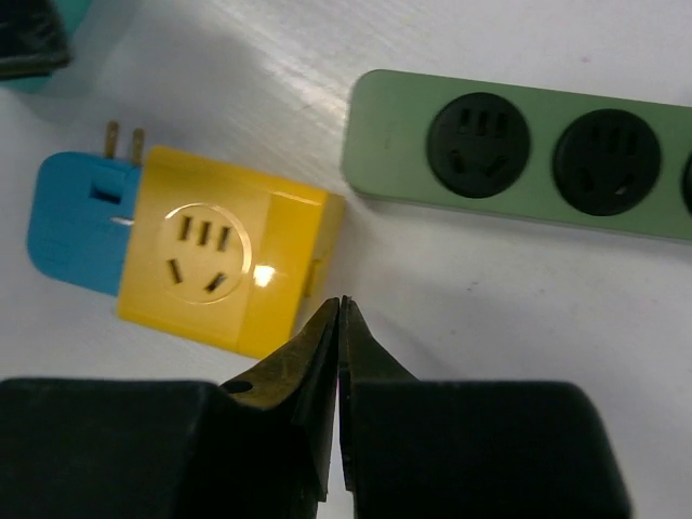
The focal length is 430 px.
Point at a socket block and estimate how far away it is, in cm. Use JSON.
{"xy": [607, 164], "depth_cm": 14.7}
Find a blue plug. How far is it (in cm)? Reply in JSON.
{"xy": [84, 197], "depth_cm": 17.9}
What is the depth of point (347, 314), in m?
0.13
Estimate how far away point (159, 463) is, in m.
0.03
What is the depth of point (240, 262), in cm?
13.2
